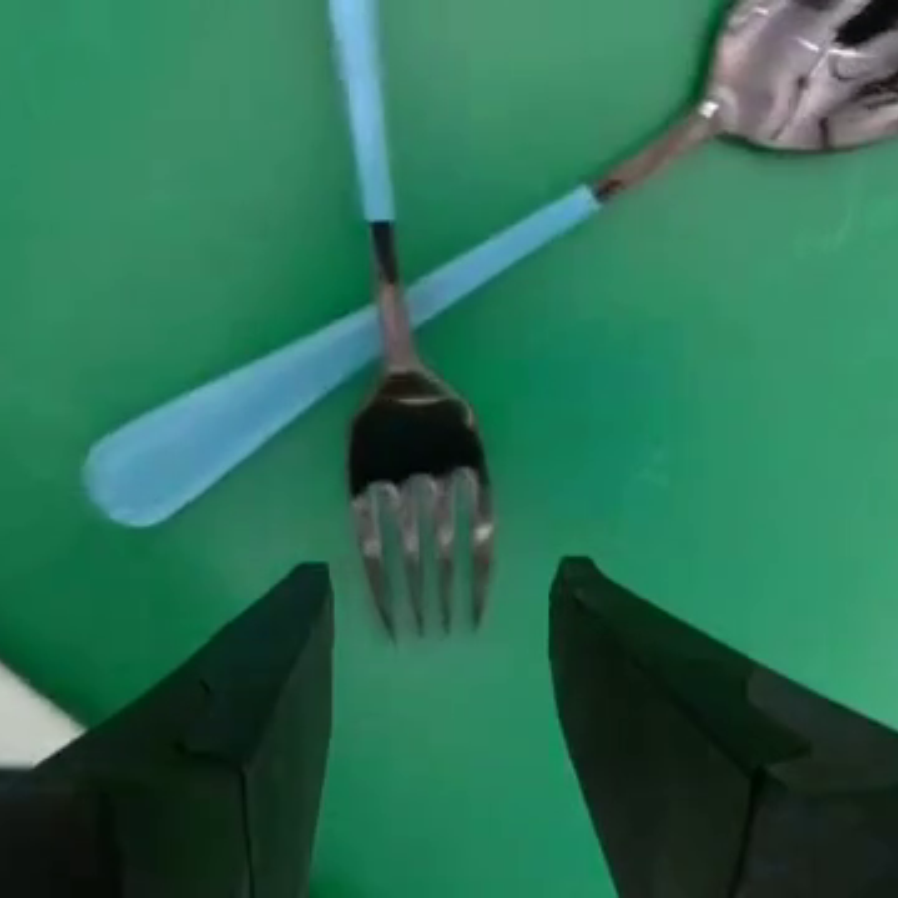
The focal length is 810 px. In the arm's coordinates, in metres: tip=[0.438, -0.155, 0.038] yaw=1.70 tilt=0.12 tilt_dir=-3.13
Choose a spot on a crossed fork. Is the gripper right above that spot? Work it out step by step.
Crossed fork: pixel (412, 487)
Spot straight below the gripper: (412, 523)
Offset right in the image ~ 0.000 m
Offset up in the image ~ 0.006 m
Image right, in the arm's axes = (cos(yaw), sin(yaw)) = (cos(1.70), sin(1.70)) = (-0.129, 0.992)
Image up, in the arm's axes = (-sin(yaw), cos(yaw)) = (-0.992, -0.129)
Move = offset right * image right + offset up * image up = 0.000 * (-0.129, 0.992) + 0.006 * (-0.992, -0.129) = (-0.006, -0.001) m
Target = tip + move = (0.438, -0.155) + (-0.006, -0.001) = (0.432, -0.156) m
Length of the move = sqrt((-0.006)**2 + (-0.001)**2) = 0.006 m
Lined up (within 0.02 m)? 0.006 < 0.02, so yes
